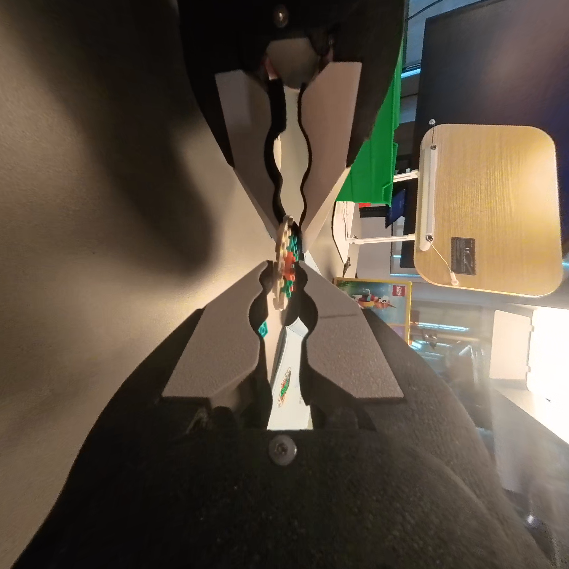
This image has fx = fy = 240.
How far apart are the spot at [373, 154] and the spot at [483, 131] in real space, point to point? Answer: 14.9 inches
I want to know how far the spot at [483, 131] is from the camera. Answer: 18.9 inches
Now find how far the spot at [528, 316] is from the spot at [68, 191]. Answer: 34.2 inches
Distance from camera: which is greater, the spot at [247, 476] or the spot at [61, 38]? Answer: the spot at [61, 38]
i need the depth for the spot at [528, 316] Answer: 23.6 inches
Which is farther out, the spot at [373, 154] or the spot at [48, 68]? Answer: the spot at [373, 154]
